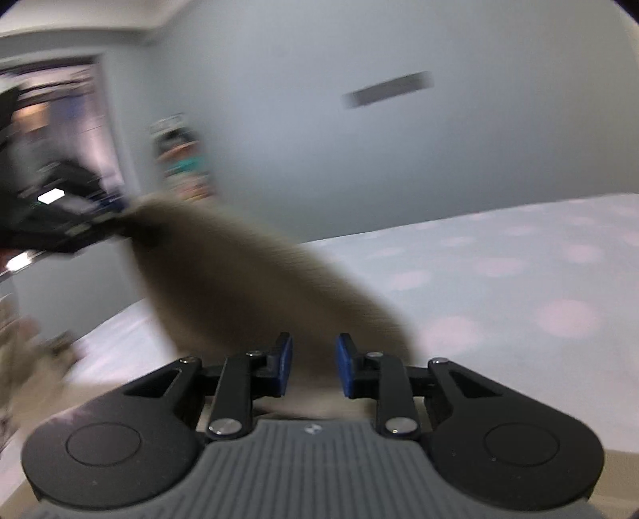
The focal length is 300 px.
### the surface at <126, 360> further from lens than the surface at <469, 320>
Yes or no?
yes

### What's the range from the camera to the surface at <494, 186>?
4.0 feet

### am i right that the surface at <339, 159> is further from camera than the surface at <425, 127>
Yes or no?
yes

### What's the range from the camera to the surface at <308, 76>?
4.6 feet

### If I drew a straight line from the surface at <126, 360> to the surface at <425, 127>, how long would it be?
4.9 feet

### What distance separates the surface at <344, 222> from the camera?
5.5 feet

